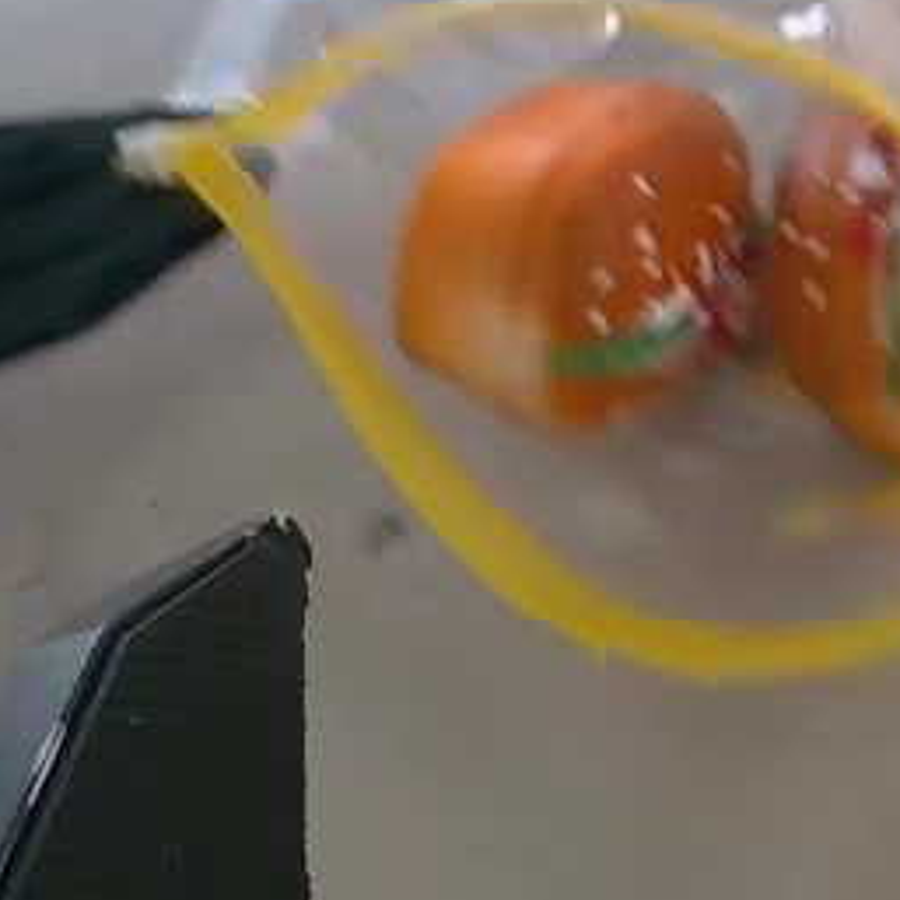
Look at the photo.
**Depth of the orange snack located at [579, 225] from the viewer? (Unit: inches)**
Depth: 8.2 inches.

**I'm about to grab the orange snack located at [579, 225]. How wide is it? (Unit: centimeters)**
I'd estimate 5.5 centimeters.

